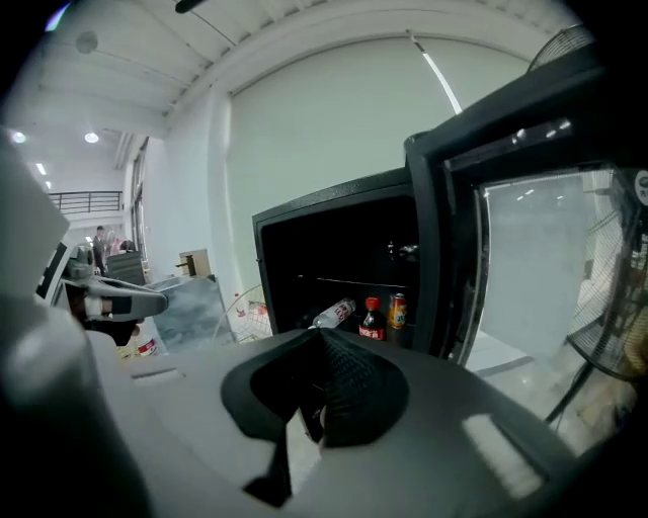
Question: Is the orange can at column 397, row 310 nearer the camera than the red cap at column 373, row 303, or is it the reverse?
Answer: The red cap

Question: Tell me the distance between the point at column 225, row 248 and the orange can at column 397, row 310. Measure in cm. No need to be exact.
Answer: Roughly 123 centimetres

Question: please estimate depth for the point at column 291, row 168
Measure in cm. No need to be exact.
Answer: Roughly 92 centimetres

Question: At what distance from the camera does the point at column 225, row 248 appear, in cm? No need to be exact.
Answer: Roughly 110 centimetres

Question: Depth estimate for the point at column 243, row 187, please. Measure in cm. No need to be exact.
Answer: Roughly 108 centimetres

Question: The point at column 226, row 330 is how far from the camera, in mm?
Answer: Roughly 1024 millimetres

